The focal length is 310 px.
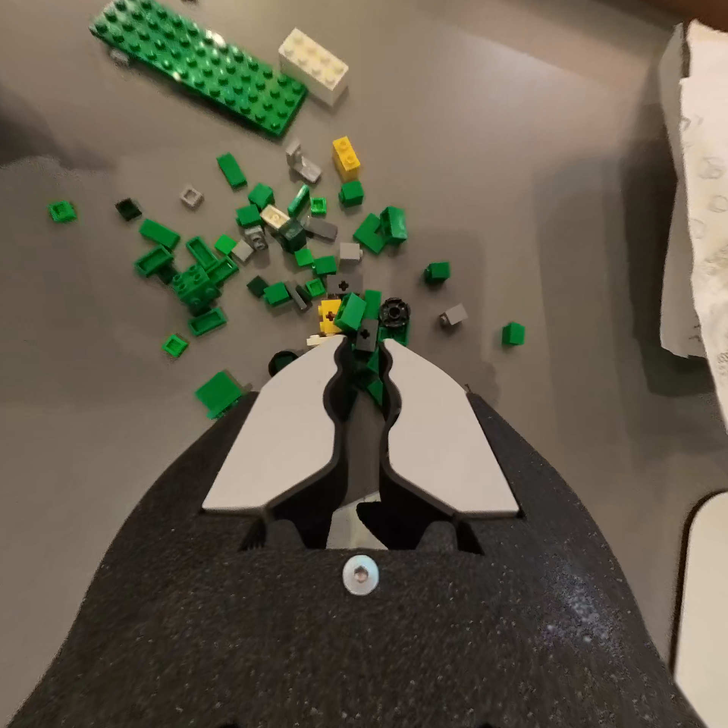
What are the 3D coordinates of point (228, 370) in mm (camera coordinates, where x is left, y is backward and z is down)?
(66, -149, 3)

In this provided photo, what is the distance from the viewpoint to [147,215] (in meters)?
0.148

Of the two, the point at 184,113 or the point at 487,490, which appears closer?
the point at 487,490

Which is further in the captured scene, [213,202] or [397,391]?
[213,202]

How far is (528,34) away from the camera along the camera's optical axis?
0.593 ft

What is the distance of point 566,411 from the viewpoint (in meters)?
0.169

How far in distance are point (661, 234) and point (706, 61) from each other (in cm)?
9.5

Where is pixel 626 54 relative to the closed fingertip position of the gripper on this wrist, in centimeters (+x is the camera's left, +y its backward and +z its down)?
(-16.2, -4.5, -18.1)

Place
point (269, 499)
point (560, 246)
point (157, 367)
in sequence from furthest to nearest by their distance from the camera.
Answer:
point (560, 246) > point (157, 367) > point (269, 499)

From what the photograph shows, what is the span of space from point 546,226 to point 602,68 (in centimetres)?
10.9

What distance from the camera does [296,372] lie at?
103 mm

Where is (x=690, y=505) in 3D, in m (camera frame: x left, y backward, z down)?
(-0.187, -0.175, 0.081)

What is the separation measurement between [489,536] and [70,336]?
185 mm

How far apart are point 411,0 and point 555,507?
0.851 feet

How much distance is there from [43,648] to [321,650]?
0.180 metres

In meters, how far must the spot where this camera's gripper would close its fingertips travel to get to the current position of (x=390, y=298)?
0.029

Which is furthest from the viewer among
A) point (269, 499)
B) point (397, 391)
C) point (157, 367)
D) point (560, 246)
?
point (560, 246)

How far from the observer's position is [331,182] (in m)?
0.161

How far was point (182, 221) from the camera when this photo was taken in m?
0.150

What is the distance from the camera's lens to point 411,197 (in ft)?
0.545

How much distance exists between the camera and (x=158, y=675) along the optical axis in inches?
1.56

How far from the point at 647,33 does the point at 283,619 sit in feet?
1.121

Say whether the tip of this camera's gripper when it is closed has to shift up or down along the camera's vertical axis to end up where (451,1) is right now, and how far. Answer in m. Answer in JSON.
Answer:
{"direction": "up", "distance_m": 0.199}

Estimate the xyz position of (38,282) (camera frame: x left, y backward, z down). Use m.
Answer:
(0.149, -0.140, -0.037)

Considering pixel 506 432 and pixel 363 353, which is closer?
pixel 506 432

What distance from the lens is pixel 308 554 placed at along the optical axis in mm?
52

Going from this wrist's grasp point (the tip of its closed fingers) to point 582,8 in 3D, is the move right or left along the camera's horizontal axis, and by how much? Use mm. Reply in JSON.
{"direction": "right", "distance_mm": 133}
